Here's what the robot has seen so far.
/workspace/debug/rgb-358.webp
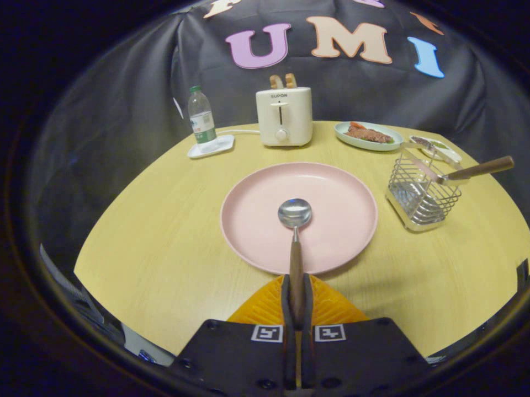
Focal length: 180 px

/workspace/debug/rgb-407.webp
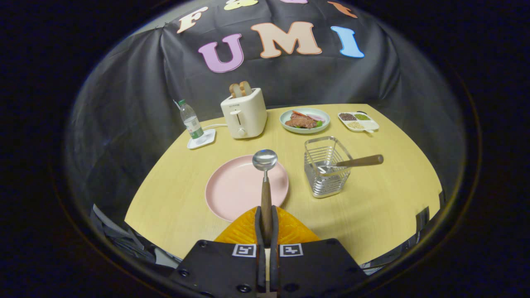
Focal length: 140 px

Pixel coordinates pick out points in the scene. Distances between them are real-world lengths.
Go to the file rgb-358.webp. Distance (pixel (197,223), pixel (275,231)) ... 12.9 cm.
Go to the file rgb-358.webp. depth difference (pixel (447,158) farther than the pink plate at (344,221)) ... 6.8 cm.
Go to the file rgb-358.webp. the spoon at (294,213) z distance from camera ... 23.0 cm.
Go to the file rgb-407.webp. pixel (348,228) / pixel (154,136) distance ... 113.6 cm.
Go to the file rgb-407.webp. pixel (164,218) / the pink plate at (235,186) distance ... 25.3 cm.
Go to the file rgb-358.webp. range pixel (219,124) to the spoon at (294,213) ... 79.9 cm.
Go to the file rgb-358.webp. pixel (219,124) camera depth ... 82.8 cm.
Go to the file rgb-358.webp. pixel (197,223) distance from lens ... 27.1 cm.
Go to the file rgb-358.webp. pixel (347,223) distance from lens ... 21.5 cm.
